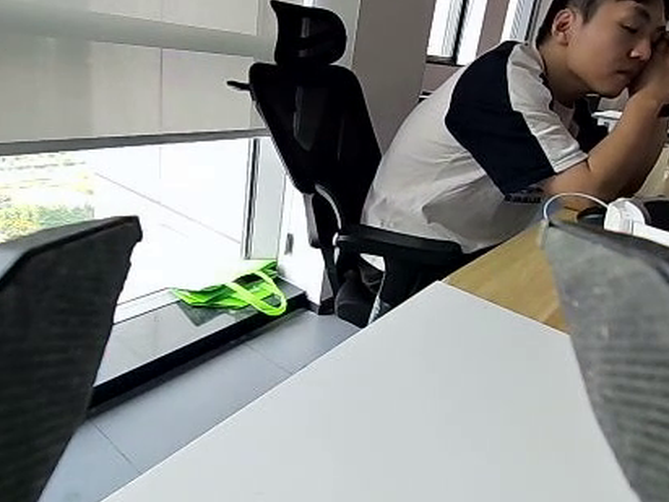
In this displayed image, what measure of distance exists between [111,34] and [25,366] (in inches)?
48.62

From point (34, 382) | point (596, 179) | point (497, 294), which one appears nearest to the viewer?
point (34, 382)

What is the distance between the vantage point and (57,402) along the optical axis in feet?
0.23

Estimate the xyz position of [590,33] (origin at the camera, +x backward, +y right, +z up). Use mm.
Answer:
(-861, 463, 393)

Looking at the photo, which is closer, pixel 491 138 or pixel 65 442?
pixel 65 442

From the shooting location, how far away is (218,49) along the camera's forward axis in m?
1.33

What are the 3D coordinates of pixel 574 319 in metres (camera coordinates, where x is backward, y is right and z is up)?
(-0.082, 0.040, -0.011)

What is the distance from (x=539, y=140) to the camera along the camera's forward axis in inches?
33.97

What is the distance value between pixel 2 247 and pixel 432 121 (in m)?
0.99

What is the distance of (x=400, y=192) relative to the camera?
1.05m

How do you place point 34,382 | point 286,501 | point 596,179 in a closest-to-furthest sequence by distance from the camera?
1. point 34,382
2. point 286,501
3. point 596,179

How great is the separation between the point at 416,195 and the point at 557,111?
0.32 m

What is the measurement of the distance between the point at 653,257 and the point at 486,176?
3.059 feet

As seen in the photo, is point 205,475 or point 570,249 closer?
point 570,249

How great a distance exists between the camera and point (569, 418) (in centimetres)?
33.4

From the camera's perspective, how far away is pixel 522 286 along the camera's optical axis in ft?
1.77

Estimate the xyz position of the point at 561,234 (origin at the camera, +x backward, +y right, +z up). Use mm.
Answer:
(-86, 40, 3)

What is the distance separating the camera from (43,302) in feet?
0.22

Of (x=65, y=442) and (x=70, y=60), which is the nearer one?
(x=65, y=442)

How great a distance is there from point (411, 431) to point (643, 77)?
2.876 ft

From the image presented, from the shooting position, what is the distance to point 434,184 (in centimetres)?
99.6

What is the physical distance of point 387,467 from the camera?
28.0 centimetres

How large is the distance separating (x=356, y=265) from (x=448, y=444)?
92.3 centimetres
